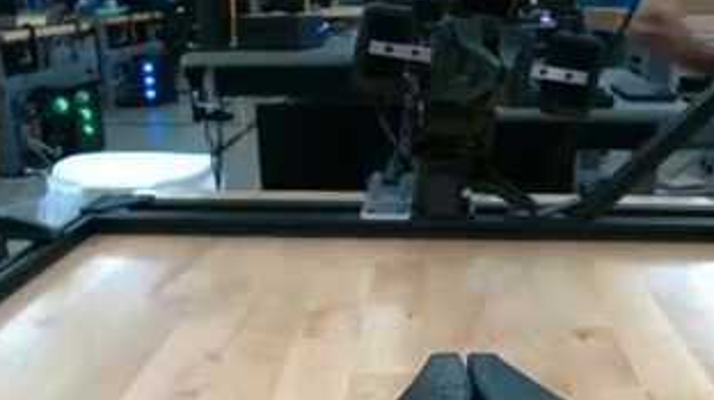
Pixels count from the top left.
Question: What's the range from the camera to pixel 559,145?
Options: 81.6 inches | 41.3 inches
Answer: 41.3 inches

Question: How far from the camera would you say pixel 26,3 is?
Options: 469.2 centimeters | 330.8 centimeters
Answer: 469.2 centimeters

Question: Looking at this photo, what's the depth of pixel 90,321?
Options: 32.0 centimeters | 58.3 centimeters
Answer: 58.3 centimeters

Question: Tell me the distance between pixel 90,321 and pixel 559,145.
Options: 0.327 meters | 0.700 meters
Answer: 0.700 meters

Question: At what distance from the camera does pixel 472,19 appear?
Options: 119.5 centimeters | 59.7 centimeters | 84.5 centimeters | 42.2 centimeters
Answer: 59.7 centimeters

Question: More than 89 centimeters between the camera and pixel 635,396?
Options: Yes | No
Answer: No

